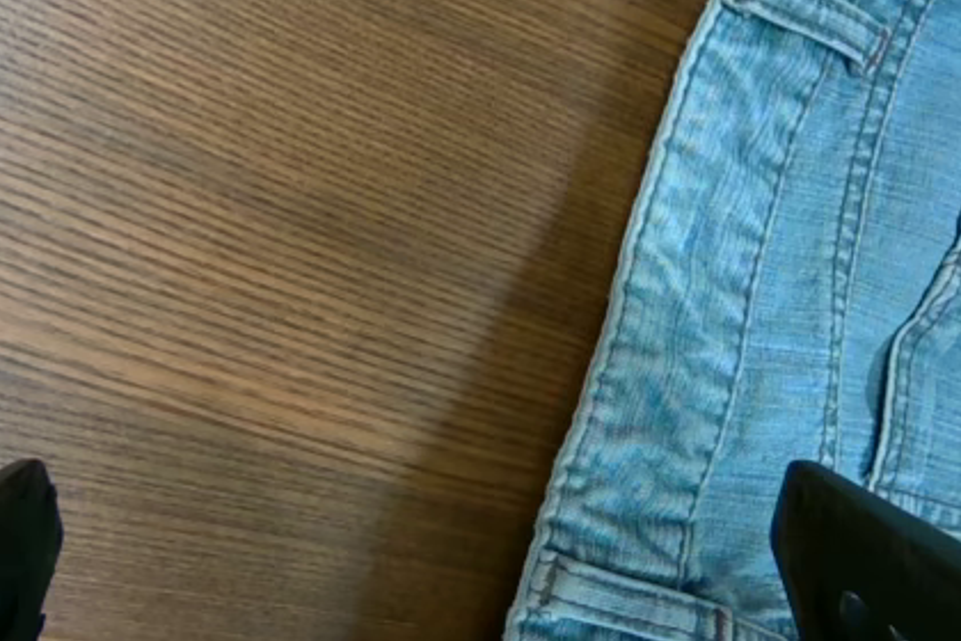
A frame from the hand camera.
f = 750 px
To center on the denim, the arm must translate right.
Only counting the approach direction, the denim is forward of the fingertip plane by 11 cm.
